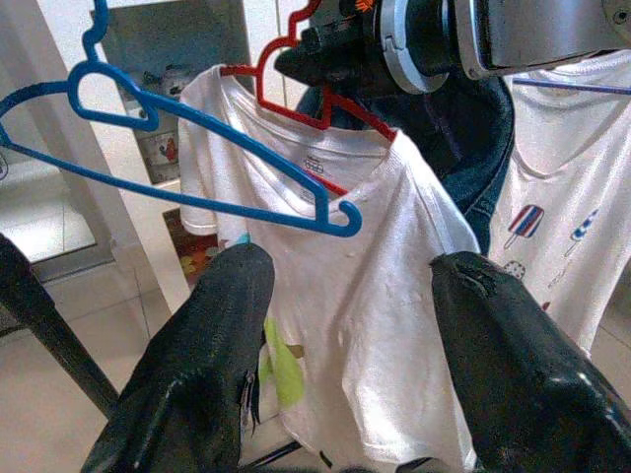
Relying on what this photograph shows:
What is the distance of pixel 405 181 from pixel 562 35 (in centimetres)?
12.0

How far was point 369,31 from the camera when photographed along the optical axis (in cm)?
21.4

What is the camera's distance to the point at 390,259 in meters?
0.31

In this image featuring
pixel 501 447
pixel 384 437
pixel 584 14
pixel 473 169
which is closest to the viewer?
pixel 501 447

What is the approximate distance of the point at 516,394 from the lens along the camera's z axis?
64 millimetres

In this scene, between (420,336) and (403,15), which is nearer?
(403,15)

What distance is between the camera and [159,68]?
0.85m

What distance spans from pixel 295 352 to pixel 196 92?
1.182 ft

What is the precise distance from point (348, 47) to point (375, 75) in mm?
23

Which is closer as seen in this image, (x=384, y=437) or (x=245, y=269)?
(x=245, y=269)

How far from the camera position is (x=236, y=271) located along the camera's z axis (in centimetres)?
8.4

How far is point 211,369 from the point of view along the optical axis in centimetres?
6.2

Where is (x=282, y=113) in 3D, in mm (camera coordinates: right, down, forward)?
(-31, -108, 351)

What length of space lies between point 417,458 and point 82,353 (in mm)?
353

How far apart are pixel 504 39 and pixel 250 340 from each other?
181mm

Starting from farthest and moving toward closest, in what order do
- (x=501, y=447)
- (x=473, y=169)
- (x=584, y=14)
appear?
(x=473, y=169), (x=584, y=14), (x=501, y=447)

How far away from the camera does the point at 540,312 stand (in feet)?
0.23

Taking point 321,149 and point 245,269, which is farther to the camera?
point 321,149

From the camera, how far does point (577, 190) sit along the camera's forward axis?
513mm

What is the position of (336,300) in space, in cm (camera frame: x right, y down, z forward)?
(1.9, 6.5, 41.0)

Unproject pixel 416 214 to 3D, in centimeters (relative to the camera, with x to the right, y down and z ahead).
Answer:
(6.9, -1.5, 27.9)

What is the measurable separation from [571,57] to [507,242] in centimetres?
45.3

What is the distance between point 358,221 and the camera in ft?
0.93
